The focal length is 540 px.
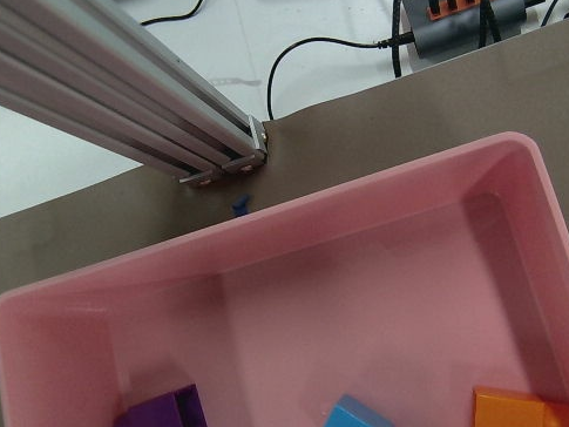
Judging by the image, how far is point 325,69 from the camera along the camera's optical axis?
0.516 metres

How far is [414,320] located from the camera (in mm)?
358

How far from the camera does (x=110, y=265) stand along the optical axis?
31.9 centimetres

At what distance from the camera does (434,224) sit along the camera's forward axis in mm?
362

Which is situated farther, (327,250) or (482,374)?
(327,250)

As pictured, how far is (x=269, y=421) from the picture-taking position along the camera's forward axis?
1.241ft

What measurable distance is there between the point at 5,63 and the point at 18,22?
0.073 feet

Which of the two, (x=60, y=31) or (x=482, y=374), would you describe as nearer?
(x=60, y=31)

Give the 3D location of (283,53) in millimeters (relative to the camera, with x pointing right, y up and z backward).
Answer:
(-1, 157, -530)

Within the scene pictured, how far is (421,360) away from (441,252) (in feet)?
0.237

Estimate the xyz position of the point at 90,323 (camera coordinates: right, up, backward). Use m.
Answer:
(-0.141, -0.080, -0.408)

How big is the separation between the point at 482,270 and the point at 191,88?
0.706 feet

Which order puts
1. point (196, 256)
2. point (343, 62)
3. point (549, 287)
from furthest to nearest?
1. point (343, 62)
2. point (196, 256)
3. point (549, 287)

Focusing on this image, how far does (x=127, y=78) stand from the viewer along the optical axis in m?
0.246

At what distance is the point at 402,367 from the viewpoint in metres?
0.357

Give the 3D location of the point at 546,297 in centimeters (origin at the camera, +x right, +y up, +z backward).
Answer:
(15.7, -5.0, -31.7)

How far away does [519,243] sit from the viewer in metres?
0.343

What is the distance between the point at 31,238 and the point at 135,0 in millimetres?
288

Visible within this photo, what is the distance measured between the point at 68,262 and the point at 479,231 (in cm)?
31.6

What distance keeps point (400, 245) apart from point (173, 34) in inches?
13.95

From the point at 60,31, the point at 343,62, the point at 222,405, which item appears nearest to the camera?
the point at 60,31

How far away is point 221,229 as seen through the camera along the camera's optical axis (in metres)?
0.299
